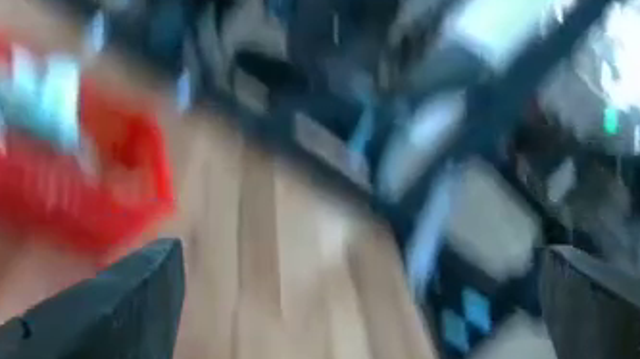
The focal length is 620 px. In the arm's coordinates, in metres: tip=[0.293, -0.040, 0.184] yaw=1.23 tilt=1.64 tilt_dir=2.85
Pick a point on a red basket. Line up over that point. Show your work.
Red basket: pixel (18, 183)
Spot straight below the gripper: below the image
Gap right in the image: about -0.112 m
Gap up in the image: about 0.236 m
Image right, in the arm's axes = (cos(yaw), sin(yaw)) = (cos(1.23), sin(1.23)) = (0.334, 0.942)
Image up, in the arm's axes = (-sin(yaw), cos(yaw)) = (-0.942, 0.334)
Move = gap right * image right + gap up * image up = -0.112 * (0.334, 0.942) + 0.236 * (-0.942, 0.334) = (-0.260, -0.027) m
New position = tip + move = (0.293, -0.040) + (-0.260, -0.027) = (0.033, -0.067) m
Distance to move = sqrt((-0.260)^2 + (-0.027)^2) = 0.261 m
Already lined up (within 0.02 m)? 0.261 >= 0.02, so no
